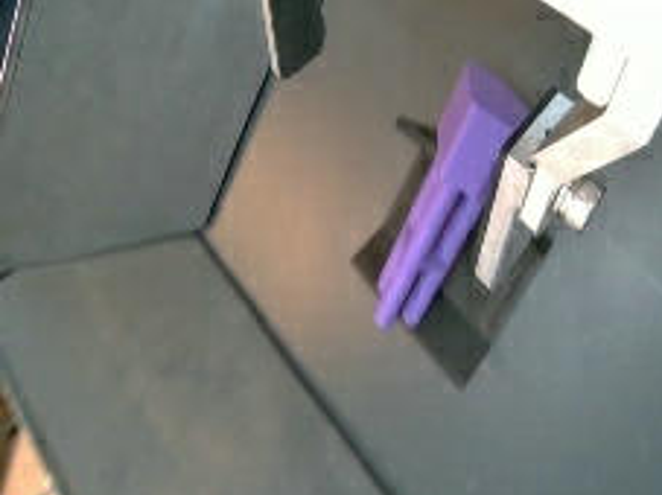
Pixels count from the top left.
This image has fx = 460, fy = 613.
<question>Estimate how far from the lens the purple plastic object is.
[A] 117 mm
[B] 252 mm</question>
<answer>[B]</answer>
